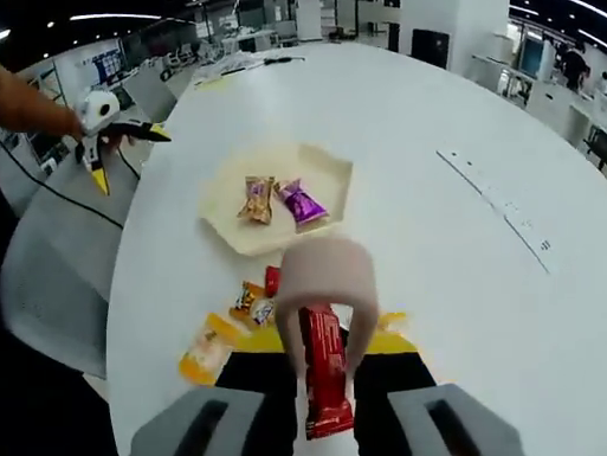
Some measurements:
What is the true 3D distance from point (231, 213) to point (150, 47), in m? approximately 8.06 metres
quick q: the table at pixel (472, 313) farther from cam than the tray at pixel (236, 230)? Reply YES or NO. NO
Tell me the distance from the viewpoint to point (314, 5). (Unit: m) approximately 4.39 metres
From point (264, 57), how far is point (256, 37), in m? approximately 4.66 metres
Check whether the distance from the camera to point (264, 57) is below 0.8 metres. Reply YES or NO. NO
